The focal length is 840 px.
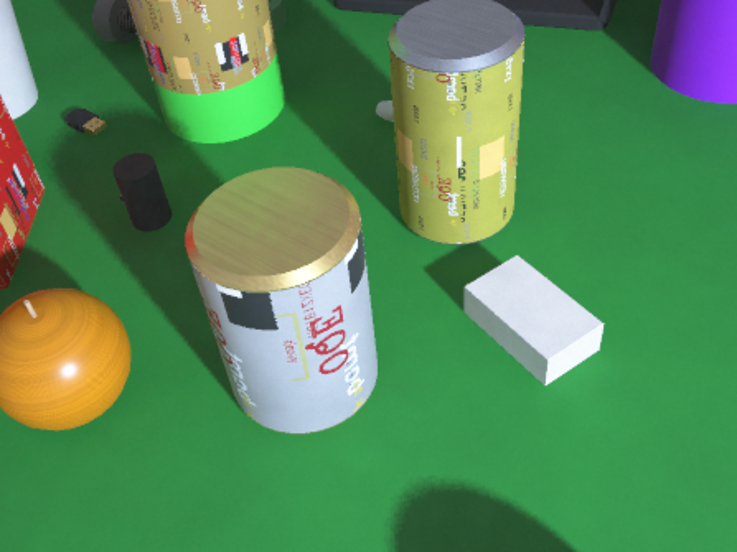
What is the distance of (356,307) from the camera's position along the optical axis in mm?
359

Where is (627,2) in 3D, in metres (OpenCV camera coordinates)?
(0.194, -0.206, 0.641)

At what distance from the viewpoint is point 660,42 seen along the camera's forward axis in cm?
55.9

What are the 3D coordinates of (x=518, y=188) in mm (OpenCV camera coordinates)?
(90, -52, 509)

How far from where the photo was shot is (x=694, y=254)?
0.461m

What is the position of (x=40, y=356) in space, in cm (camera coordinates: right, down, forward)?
(-14.8, 3.7, 36.9)

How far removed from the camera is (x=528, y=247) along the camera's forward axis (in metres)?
0.474

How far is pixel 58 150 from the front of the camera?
1.884 ft

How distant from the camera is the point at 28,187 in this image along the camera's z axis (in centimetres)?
52.1

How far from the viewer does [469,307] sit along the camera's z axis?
43.8cm

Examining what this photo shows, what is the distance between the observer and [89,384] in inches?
14.94

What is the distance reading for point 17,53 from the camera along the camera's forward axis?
58.4 cm
